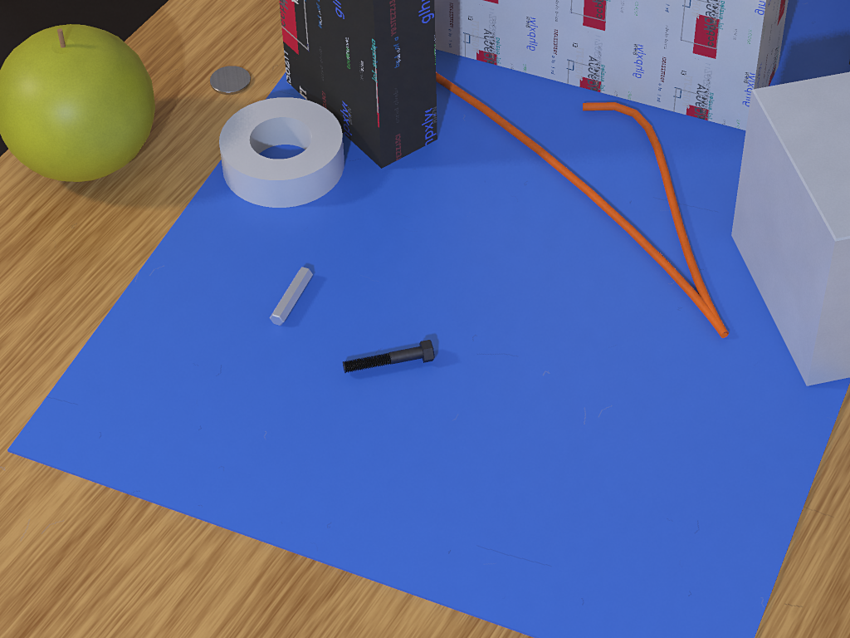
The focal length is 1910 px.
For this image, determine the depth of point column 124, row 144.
roughly 956 millimetres
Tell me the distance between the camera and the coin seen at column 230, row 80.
roughly 1038 millimetres
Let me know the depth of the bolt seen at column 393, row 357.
roughly 892 millimetres
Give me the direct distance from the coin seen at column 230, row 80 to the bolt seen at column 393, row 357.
roughly 227 millimetres
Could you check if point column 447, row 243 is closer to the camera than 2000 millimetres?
yep
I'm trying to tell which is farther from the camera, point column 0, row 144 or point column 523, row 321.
point column 0, row 144
